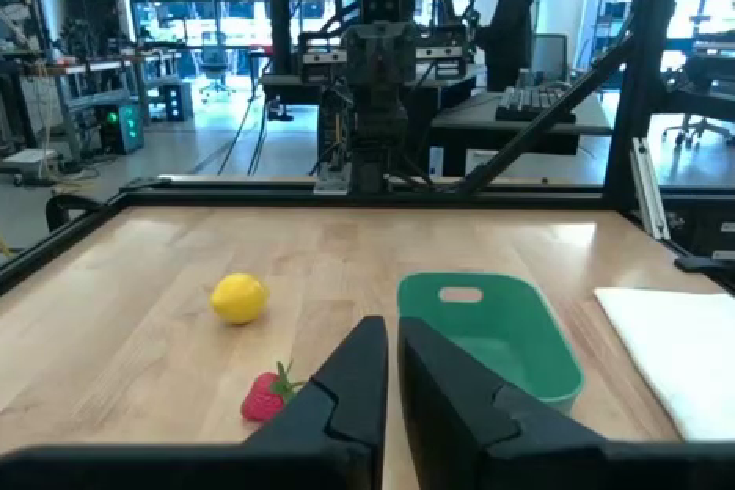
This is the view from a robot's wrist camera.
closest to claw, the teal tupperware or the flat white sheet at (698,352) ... teal tupperware
